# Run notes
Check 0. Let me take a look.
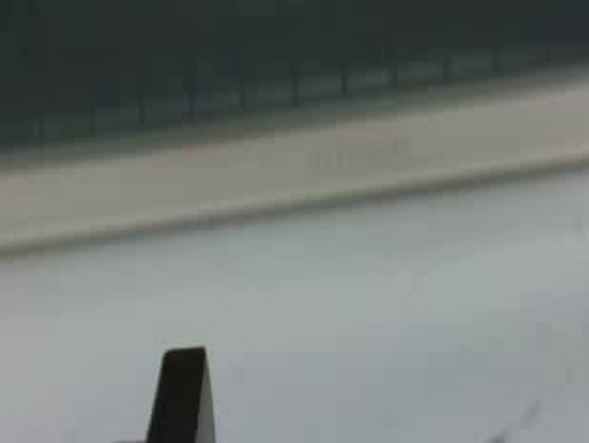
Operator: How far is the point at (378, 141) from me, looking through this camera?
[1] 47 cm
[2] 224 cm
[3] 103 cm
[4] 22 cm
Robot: [1]
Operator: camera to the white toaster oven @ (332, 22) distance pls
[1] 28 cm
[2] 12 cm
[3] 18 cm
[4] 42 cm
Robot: [4]
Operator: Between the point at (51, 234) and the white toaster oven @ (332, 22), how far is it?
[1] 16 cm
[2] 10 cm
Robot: [1]
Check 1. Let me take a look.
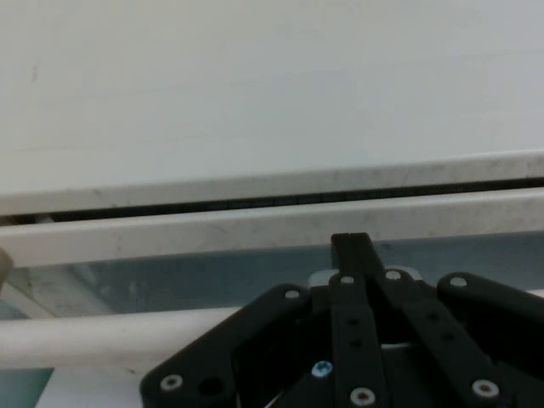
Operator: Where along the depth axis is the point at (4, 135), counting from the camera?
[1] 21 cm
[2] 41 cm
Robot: [1]
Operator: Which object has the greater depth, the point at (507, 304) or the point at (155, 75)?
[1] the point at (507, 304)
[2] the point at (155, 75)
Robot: [2]
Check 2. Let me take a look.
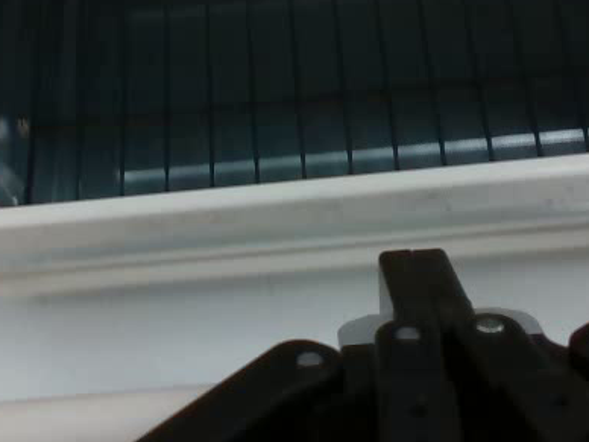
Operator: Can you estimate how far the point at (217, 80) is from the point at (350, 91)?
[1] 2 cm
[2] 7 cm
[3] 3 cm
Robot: [2]
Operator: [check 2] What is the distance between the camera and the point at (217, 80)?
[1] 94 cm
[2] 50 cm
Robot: [2]
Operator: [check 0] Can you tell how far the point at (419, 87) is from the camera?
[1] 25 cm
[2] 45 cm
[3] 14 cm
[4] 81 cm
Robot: [2]
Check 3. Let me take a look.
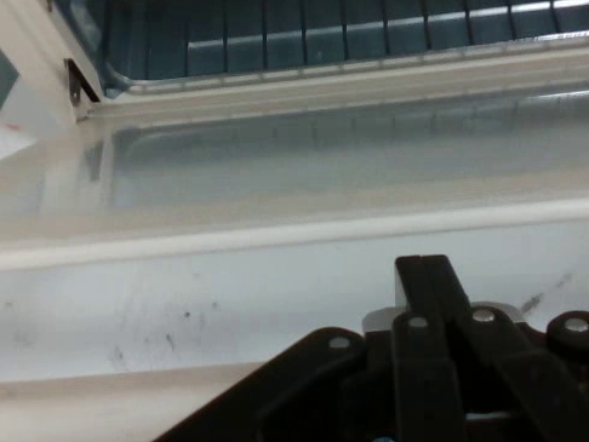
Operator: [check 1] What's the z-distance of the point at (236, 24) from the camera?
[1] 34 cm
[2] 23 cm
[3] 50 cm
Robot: [2]
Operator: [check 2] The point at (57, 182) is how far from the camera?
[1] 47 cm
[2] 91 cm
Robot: [1]
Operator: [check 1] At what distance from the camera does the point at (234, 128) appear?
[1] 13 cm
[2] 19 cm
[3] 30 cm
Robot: [2]
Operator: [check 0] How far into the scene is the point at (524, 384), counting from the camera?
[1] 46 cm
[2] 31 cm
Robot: [1]
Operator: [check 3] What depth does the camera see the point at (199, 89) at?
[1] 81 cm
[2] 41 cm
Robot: [2]
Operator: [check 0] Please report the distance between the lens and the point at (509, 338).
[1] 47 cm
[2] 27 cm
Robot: [1]
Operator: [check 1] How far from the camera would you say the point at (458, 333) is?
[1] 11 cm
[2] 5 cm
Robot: [1]
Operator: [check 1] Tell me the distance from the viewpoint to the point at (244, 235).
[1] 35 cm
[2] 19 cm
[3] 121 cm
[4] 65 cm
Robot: [2]
